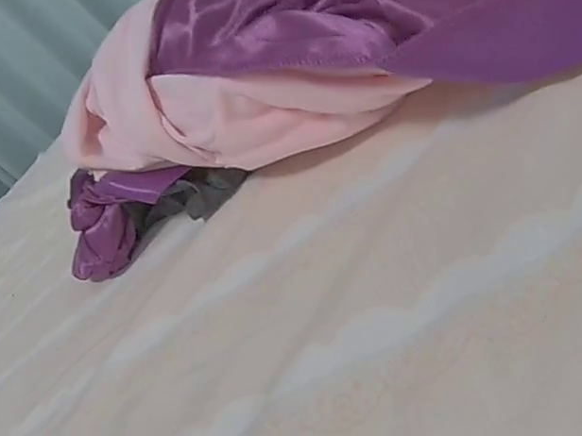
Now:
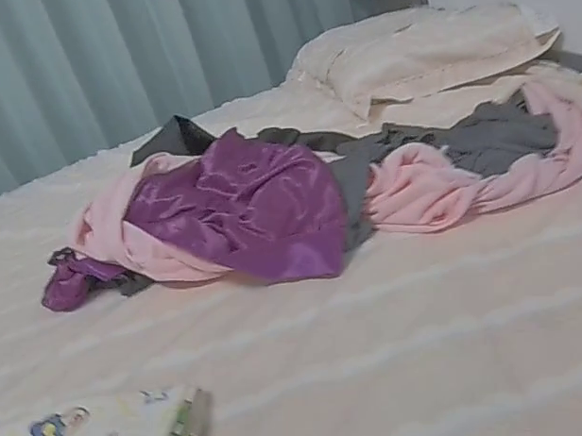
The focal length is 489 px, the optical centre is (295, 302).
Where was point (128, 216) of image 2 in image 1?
[157, 66]
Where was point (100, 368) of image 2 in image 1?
[187, 392]
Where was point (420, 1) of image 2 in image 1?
out of view
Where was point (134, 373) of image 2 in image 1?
[267, 395]
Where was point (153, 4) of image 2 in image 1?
out of view
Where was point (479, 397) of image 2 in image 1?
out of view
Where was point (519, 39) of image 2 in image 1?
out of view
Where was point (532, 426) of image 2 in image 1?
out of view
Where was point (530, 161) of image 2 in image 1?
out of view
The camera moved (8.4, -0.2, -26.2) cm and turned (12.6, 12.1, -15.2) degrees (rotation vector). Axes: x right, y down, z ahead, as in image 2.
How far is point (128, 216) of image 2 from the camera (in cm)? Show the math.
In image 1: (157, 66)
Lens distortion: too large to triangulate
Depth by eye: about 51.4 cm
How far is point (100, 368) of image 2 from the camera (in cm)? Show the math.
In image 1: (187, 392)
Lens distortion: too large to triangulate
Depth by eye: about 43.5 cm
